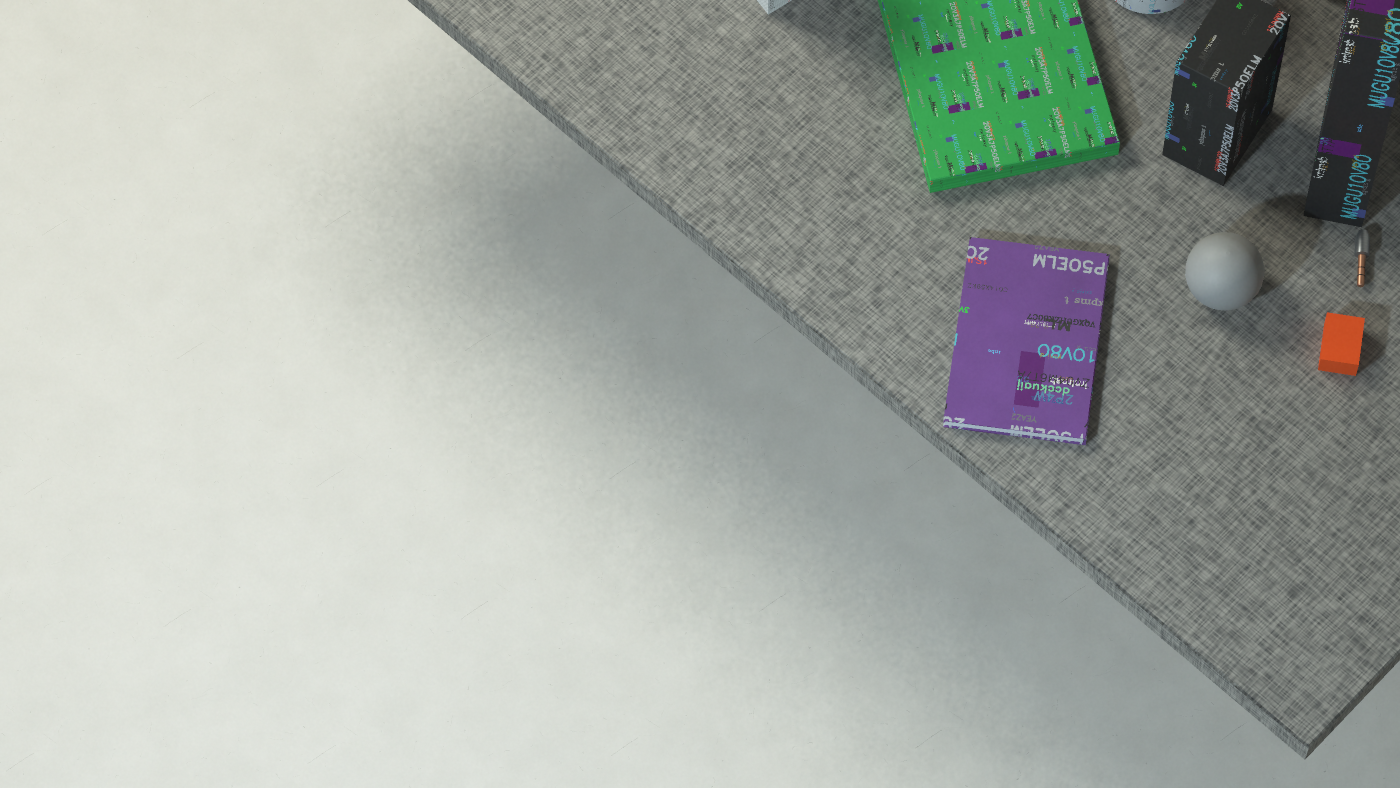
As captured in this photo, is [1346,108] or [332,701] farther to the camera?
[332,701]

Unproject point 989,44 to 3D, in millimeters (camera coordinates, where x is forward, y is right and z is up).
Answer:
(3399, 254, 307)

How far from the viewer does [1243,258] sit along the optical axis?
3255mm

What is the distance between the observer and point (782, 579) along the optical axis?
3919 mm

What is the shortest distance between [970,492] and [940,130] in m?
0.68

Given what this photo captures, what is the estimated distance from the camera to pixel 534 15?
3.46 m

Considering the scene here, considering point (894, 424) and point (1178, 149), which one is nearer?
point (1178, 149)

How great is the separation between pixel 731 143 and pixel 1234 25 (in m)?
0.46

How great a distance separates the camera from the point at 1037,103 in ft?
11.06

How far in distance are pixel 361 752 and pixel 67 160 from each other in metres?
0.76

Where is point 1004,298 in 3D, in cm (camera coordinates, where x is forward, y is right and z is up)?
(330.4, 26.0, 8.2)

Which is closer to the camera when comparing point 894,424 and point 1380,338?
point 1380,338

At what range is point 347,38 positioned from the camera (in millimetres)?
4212

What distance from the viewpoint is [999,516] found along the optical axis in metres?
3.94

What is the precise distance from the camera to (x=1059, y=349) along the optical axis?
3.28 m

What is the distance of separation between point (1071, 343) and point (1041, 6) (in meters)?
0.33

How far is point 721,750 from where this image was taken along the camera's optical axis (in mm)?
3842
